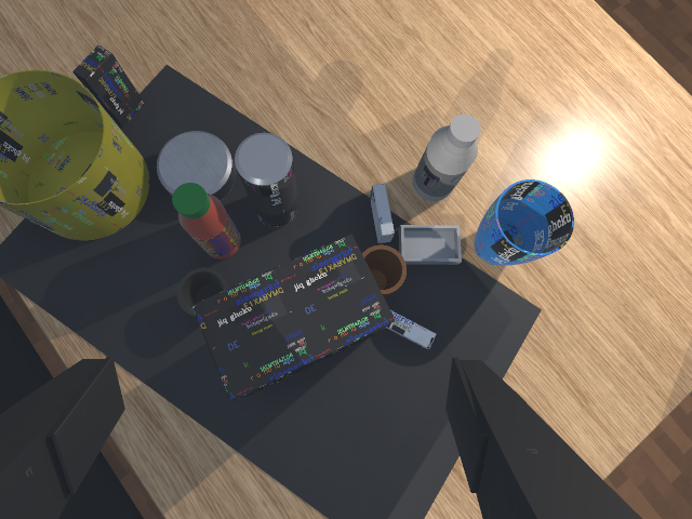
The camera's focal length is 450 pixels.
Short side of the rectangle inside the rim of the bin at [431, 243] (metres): 0.037
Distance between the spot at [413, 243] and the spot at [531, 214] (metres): 0.135
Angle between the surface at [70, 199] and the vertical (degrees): 0
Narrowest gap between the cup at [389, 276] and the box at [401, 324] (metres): 0.008
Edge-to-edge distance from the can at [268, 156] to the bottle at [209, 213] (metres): 0.027
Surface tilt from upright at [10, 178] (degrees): 0
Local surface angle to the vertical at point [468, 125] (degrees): 90
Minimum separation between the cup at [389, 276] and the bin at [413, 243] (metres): 0.016
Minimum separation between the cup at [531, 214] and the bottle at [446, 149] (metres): 0.044
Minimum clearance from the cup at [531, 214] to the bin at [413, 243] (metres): 0.017
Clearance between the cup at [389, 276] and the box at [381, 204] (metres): 0.023
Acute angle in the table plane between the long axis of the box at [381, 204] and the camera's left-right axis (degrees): 81
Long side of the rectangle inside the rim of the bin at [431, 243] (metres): 0.063
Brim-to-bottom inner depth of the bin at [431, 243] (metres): 0.013
